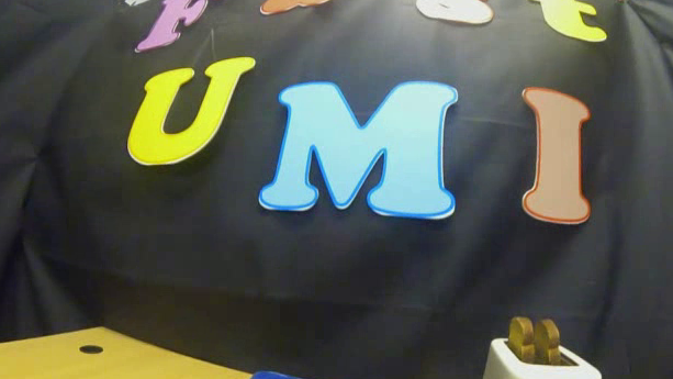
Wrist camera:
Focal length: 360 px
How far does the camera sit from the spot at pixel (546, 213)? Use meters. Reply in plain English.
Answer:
The camera is separated from the spot at pixel (546, 213) by 0.510 m.
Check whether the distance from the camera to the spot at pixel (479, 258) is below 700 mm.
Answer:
Yep
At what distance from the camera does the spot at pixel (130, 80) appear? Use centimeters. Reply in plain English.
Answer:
The estimated depth of the spot at pixel (130, 80) from the camera is 83.5 cm.
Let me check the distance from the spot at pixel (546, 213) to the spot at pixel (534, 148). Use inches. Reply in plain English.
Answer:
Straight-line distance, the spot at pixel (546, 213) to the spot at pixel (534, 148): 5.3 in.
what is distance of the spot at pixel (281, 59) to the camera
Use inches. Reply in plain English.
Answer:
The spot at pixel (281, 59) is at a depth of 29.0 in.
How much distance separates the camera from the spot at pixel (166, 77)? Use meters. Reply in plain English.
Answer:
The z-distance from the camera to the spot at pixel (166, 77) is 0.792 m.
